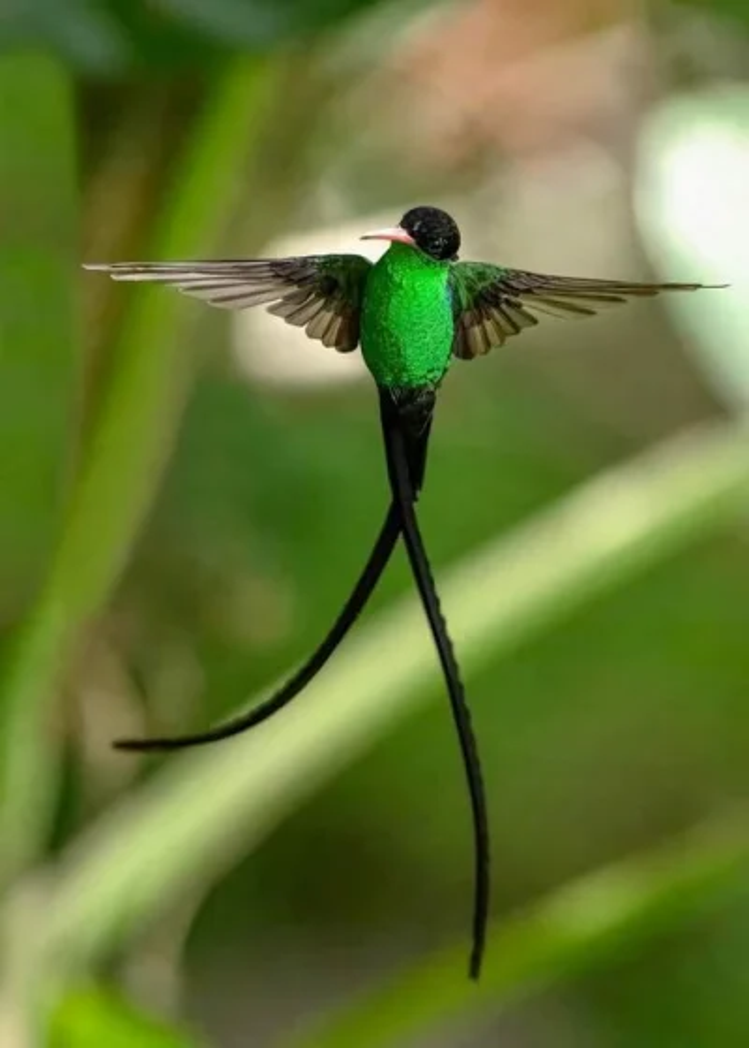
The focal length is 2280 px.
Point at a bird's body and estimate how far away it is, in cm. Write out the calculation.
Location: (405, 377)
Edges: (416, 208), (472, 972)
Size in pixels = √((472 − 416)² + (972 − 208)²) = 766 px
True size ≈ 21.5 cm
Distance from the camera = focal length × true size / size in pixels = 2280 × 21.5 / 766 = 64.0 cm
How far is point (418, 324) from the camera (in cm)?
63.7
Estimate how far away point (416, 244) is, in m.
0.618
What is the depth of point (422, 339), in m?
0.636
